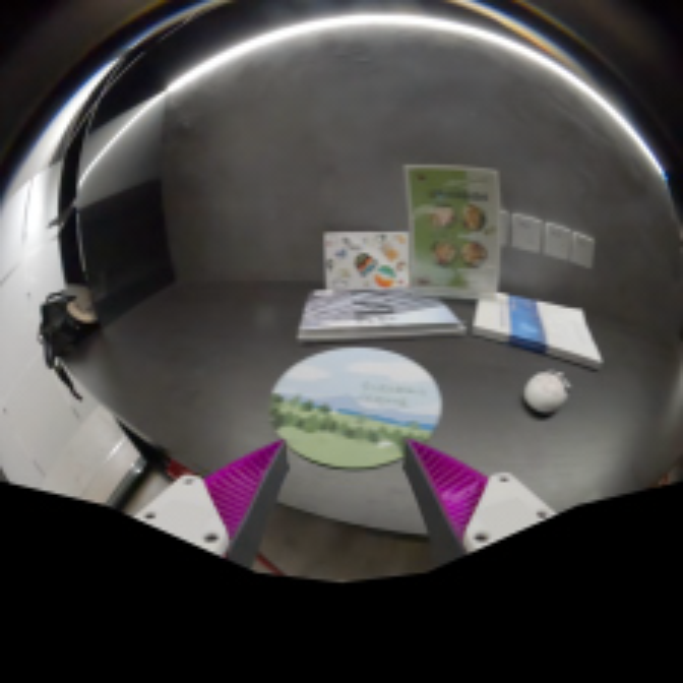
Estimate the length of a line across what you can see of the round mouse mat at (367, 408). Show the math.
Physical size ≈ 21.0 cm
Edges: (272, 408), (440, 408)
Size in pixels = 440 - 272 = 168 px
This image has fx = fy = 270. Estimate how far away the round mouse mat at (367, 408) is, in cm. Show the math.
Distance = focal length × physical size / size in pixels = 270 × 21.0 / 168 = 33.8 cm
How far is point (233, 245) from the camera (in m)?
0.781
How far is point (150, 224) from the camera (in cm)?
80.0
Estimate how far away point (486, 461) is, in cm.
23.2
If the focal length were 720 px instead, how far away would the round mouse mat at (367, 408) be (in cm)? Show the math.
Distance = focal length × physical size / size in pixels = 720 × 21.0 / 168 = 90.0 cm
